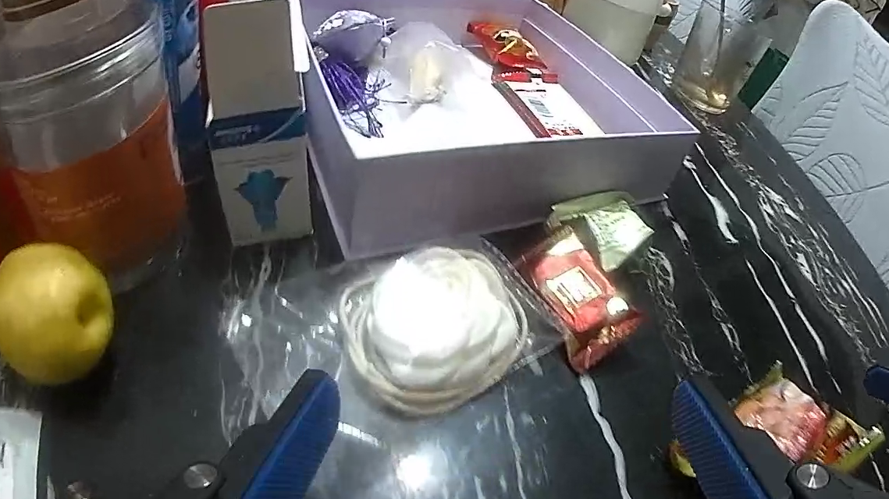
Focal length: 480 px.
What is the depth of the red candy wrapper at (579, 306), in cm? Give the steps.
Actual span ≈ 6.0 cm
Edge pixels: (533, 251), (613, 348)
Span in the image = √((613 - 533)² + (348 - 251)²) = 126 px
Distance = focal length · actual span / span in the image = 480 · 6.0 / 126 = 22.9 cm
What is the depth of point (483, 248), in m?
0.24
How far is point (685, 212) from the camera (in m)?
0.32
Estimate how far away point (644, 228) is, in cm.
25.1
